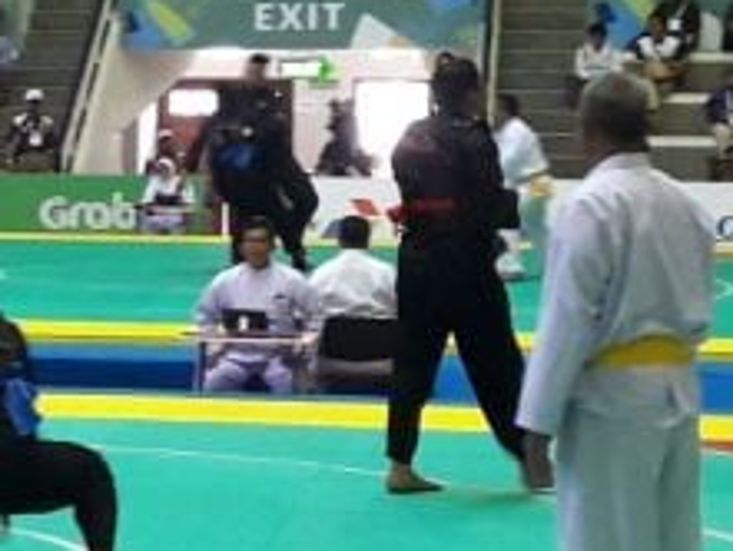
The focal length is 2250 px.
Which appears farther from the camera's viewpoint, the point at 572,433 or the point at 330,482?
the point at 330,482

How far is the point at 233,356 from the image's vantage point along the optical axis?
13286mm

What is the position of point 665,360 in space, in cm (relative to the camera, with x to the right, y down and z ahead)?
(80, 23, 605)

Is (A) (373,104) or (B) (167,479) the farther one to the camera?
(A) (373,104)

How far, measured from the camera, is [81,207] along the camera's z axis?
25.2 metres

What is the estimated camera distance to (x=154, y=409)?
12091 millimetres

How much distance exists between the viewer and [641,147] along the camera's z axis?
20.5 ft

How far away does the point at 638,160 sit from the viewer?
6200 mm

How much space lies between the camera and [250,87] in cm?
1891

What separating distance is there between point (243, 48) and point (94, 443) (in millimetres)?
18890

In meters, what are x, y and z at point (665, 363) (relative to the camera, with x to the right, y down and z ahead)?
(0.80, 0.23, 6.05)

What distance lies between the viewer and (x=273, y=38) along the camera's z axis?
29.2 metres

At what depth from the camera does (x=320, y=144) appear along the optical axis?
32740 mm

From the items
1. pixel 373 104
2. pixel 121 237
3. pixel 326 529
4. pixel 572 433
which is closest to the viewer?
pixel 572 433

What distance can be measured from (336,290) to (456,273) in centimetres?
389

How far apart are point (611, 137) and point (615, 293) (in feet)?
1.56

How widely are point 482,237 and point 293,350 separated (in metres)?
3.64

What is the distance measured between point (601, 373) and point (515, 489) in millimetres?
3963

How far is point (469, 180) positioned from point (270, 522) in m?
1.67

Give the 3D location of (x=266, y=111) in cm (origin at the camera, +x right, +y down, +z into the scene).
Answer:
(-79, -130, 1772)

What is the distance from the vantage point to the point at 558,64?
28.5 metres

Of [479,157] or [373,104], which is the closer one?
[479,157]

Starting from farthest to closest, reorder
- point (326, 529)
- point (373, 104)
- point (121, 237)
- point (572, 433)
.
1. point (373, 104)
2. point (121, 237)
3. point (326, 529)
4. point (572, 433)
